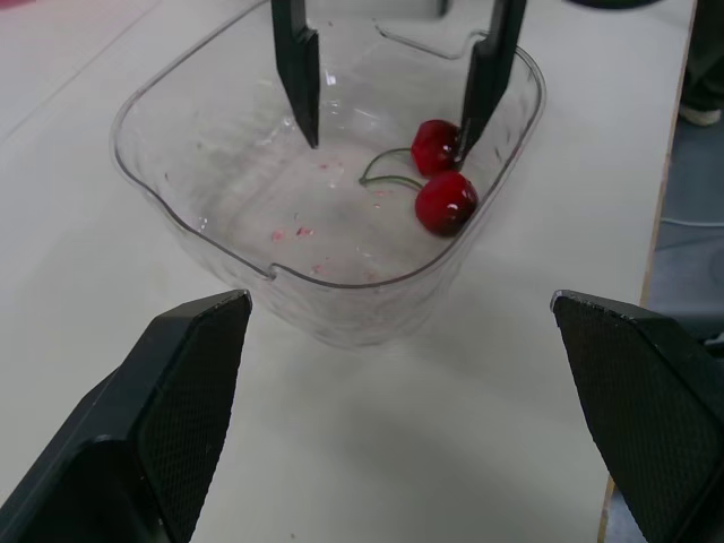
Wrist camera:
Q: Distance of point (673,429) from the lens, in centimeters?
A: 6.3
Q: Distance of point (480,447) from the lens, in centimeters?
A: 18.3
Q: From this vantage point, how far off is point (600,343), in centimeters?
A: 8.3
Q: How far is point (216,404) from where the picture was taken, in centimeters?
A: 7.8
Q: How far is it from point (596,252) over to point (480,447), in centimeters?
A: 12.1
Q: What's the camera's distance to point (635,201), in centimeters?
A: 24.9
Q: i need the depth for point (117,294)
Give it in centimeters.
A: 22.5
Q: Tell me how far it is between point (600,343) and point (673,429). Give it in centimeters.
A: 2.2
